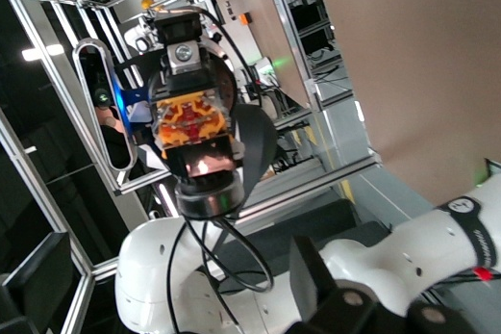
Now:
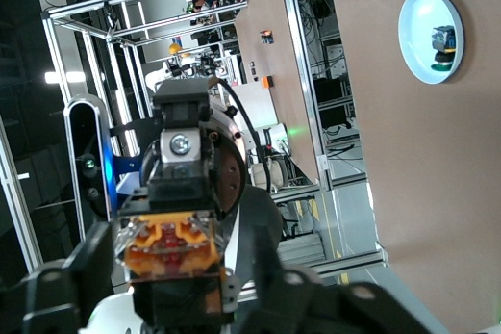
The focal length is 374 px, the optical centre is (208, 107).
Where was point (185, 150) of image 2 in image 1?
[188, 56]
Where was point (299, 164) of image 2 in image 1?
[289, 93]
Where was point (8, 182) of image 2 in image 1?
[17, 158]
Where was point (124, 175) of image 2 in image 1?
[133, 105]
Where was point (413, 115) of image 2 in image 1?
[386, 21]
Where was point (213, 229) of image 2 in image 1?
[219, 103]
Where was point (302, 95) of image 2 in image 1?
[281, 25]
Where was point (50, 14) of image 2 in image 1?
out of view
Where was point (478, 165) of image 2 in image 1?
[446, 54]
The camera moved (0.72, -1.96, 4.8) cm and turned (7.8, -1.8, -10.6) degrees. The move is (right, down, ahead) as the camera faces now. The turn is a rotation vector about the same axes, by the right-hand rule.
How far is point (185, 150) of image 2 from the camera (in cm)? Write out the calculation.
Same point in image 1: (188, 56)
Lens distortion: small
Corrected for the turn = (188, 56) rotated by (-7.8, 1.8, 10.6) degrees = (205, 105)
Parallax in y = 105 - 150 = -45 px
Pixels from centre = 105 - 107 = -2 px
Depth = (focal length · move down - pixels from centre · move ahead) / parallax = (374 · (-1.96) - (-2) · 4.8) / (-45) = (-733.04 - (-9.6)) / (-45) = -723.44 / (-45) = 16.1 cm
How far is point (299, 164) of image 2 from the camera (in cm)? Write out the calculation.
Same point in image 1: (289, 93)
Lens distortion: small
Corrected for the turn = (289, 93) rotated by (-7.8, 1.8, 10.6) degrees = (298, 160)
Parallax in y = 160 - 164 = -4 px, too small to triangulate
Depth by eye ≈ 228.9 cm
